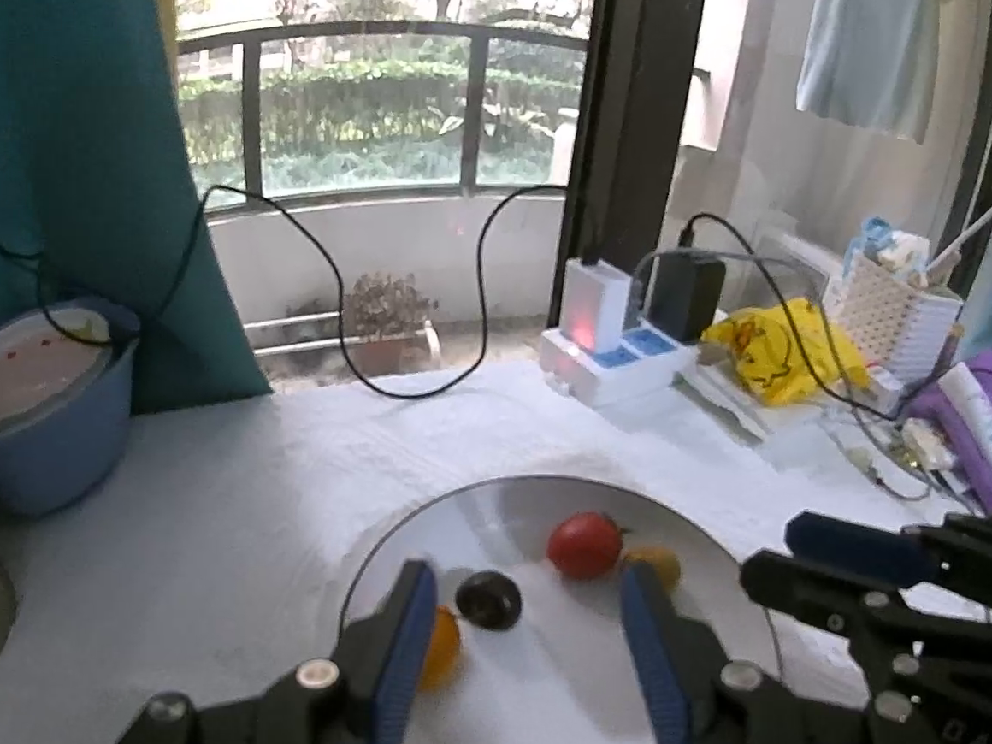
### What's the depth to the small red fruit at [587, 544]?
0.229 metres

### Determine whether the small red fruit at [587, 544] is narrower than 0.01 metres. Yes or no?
no

